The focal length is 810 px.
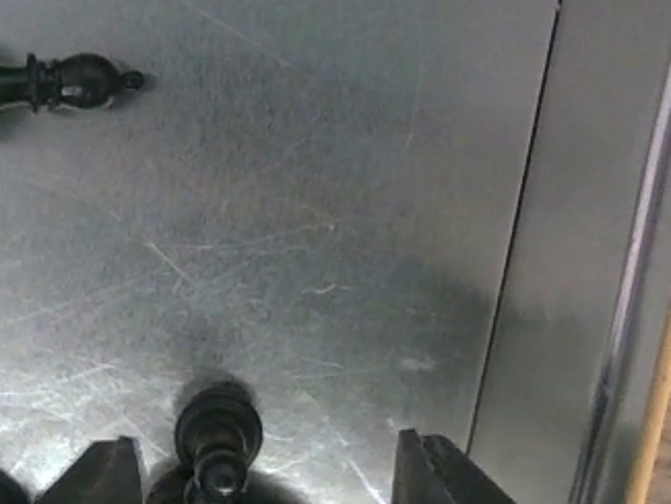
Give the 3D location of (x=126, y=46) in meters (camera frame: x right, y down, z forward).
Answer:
(-0.036, -0.036, 0.136)

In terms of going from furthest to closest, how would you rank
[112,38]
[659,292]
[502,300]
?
[502,300] > [112,38] > [659,292]

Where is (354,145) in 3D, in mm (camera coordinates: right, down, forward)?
(3, -19, 146)

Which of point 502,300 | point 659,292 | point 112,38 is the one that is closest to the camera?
point 659,292

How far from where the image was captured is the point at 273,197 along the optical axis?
0.145 meters

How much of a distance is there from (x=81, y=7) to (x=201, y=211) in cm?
4.1

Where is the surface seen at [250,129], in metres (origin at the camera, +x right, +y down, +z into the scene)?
(-0.015, -0.022, 0.142)

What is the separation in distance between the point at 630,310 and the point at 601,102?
0.151ft

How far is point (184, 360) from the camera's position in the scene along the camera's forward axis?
0.482 ft

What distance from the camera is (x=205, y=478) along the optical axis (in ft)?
0.440

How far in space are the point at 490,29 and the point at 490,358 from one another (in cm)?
6.1

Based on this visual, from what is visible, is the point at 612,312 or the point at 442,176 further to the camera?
the point at 442,176

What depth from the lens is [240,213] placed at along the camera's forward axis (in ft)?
0.474

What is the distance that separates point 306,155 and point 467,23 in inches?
1.49

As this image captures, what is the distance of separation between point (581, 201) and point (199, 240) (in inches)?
2.68

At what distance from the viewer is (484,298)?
15.6 cm

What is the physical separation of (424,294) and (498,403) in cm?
2.6

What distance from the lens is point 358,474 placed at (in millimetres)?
157

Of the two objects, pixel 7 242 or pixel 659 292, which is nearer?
pixel 659 292

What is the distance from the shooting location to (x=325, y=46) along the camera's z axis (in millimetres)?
142

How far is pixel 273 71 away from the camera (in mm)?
141

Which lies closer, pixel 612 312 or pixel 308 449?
pixel 612 312

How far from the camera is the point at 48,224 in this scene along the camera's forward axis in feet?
0.454
